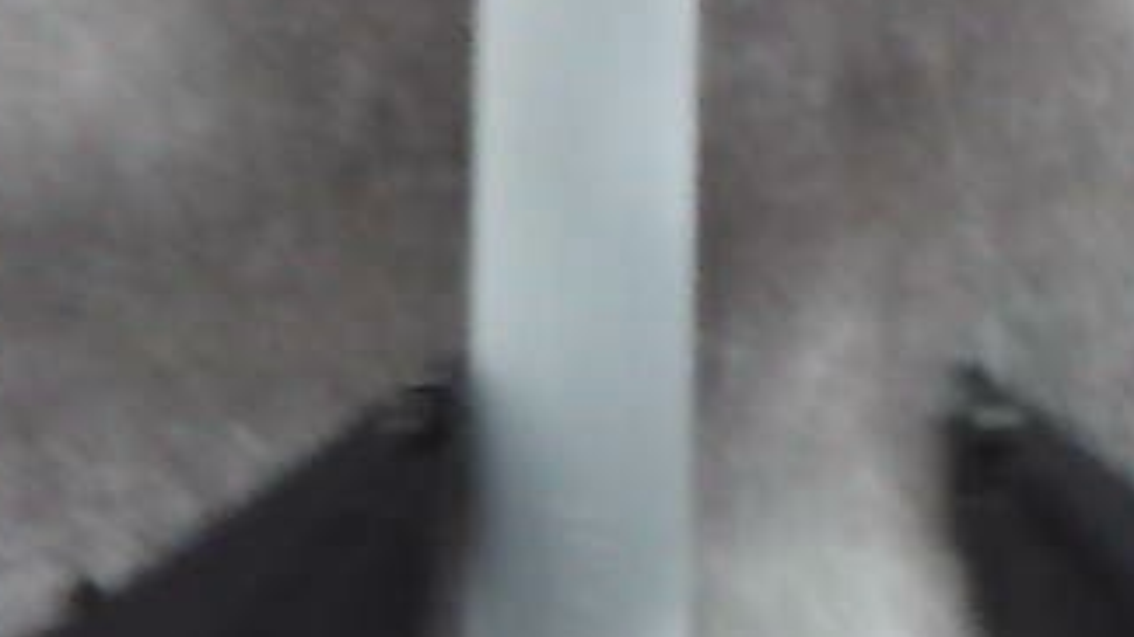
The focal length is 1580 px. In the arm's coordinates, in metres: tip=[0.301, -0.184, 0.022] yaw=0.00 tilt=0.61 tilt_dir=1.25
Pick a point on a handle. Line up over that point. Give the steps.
Handle: pixel (589, 134)
Spot straight below the gripper: (700, 421)
Offset right in the image ≈ -0.011 m
Offset up in the image ≈ 0.022 m
Image right, in the arm's axes = (cos(yaw), sin(yaw)) = (cos(0.00), sin(0.00)) = (1.000, 0.000)
Image up, in the arm's axes = (-sin(yaw), cos(yaw)) = (0.000, 1.000)
Move = offset right × image right + offset up × image up = -0.011 × (1.000, 0.000) + 0.022 × (0.000, 1.000) = (-0.011, 0.022) m
New position = tip + move = (0.301, -0.184) + (-0.011, 0.022) = (0.290, -0.162) m
Length of the move = √((-0.011)² + 0.022²) = 0.025 m
Lined up before moving (within 0.02 m)? 0.025 ≥ 0.02, so no
